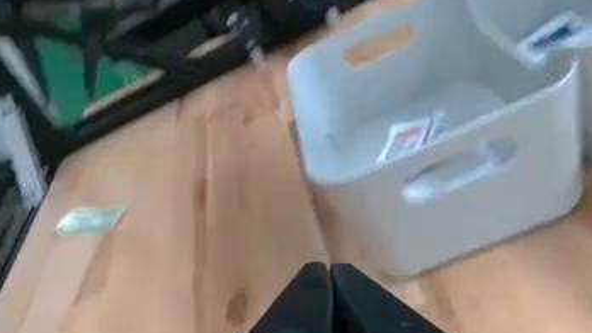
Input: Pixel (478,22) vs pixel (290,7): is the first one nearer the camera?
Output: Yes
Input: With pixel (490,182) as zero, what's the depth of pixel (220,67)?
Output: 45.7 cm
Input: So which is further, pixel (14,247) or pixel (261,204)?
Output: Pixel (14,247)
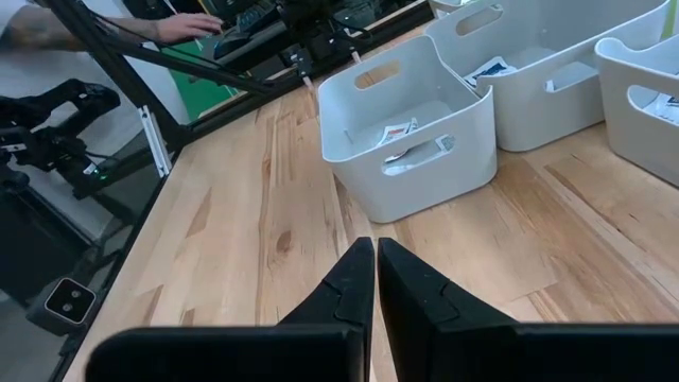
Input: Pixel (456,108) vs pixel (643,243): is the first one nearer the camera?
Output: No
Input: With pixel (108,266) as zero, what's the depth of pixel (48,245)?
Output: 186.2 cm
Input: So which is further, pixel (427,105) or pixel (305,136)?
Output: Pixel (305,136)
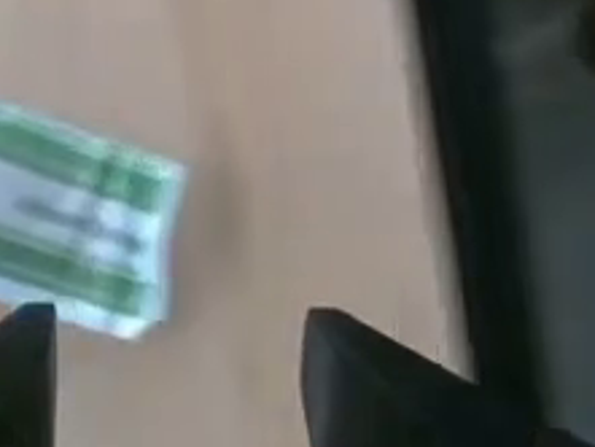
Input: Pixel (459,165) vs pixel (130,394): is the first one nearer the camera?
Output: No
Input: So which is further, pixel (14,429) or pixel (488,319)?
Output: Pixel (488,319)
